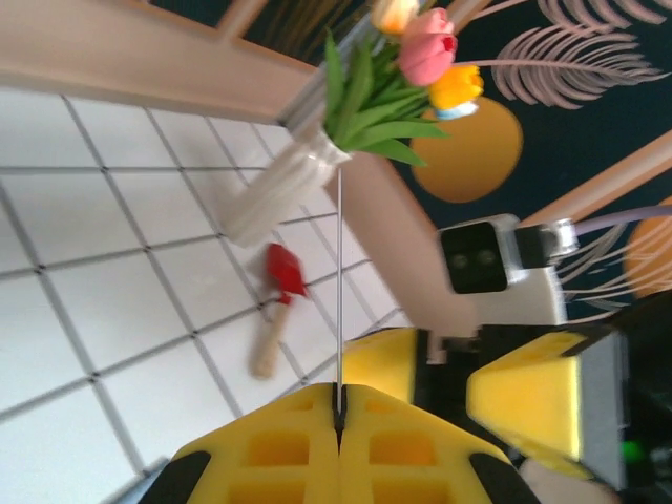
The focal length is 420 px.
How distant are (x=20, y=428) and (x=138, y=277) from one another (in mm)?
155

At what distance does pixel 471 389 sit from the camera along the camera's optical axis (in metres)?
0.148

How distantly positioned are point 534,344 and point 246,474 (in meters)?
0.147

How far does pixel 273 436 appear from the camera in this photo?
7.1 cm

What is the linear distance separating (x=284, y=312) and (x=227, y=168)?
0.778 feet

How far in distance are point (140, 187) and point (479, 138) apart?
51.5 cm

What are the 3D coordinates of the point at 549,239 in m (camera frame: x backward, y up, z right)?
(-0.214, 0.007, 0.112)

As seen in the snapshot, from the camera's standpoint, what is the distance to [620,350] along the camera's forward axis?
0.549ft

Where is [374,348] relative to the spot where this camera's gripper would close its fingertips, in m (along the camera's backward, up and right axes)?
(-0.126, -0.015, 0.020)

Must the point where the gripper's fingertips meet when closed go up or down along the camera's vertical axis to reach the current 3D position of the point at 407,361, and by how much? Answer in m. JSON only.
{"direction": "down", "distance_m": 0.025}

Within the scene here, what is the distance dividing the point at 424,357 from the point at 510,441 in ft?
0.296

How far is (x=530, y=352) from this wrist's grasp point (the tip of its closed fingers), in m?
0.101

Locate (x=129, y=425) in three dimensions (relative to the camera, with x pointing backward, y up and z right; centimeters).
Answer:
(-32.1, -13.4, -15.9)

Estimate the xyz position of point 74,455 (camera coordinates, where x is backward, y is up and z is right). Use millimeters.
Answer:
(-286, -140, -181)

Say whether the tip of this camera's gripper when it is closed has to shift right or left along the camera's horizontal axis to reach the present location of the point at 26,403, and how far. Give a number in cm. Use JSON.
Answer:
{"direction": "left", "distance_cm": 21.3}

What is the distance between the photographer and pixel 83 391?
31.1 cm

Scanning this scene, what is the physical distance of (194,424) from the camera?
0.358 m

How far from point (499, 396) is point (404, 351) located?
8.7 cm

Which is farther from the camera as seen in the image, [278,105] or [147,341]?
[278,105]

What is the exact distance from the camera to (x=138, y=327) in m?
0.369

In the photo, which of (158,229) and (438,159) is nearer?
(158,229)

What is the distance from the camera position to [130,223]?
0.422 m

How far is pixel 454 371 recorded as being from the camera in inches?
9.51

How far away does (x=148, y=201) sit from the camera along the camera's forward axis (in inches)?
17.86

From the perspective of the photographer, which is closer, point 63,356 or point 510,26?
point 63,356

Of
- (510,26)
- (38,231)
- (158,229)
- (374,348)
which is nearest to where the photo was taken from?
(374,348)

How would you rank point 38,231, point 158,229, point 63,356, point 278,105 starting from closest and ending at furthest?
point 63,356
point 38,231
point 158,229
point 278,105
